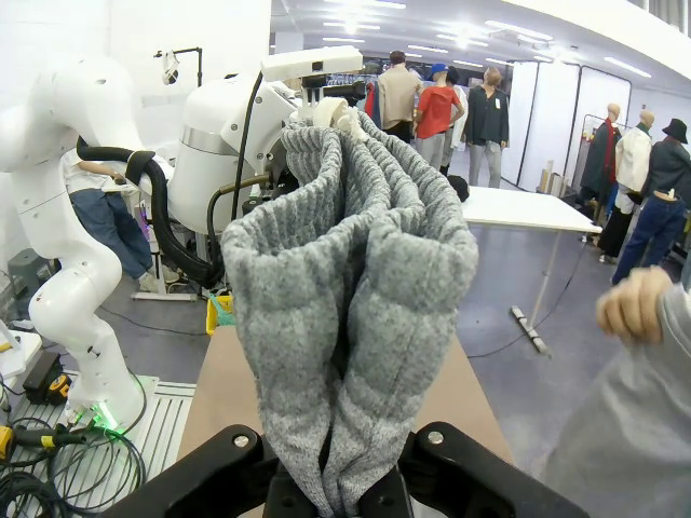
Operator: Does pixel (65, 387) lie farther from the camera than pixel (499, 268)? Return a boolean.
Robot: False
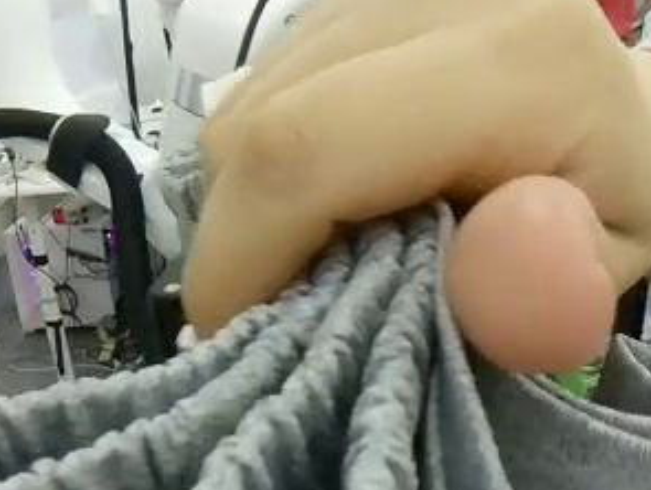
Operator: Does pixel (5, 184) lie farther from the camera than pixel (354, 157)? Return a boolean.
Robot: True
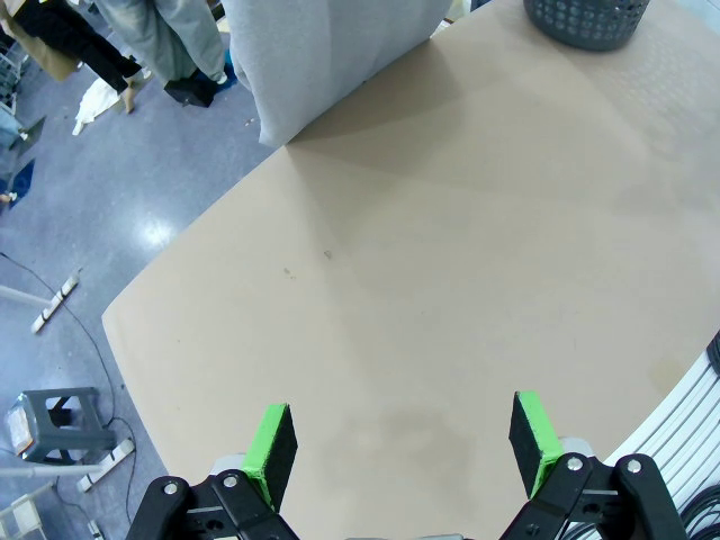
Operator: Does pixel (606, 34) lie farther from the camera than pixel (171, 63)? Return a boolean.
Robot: False
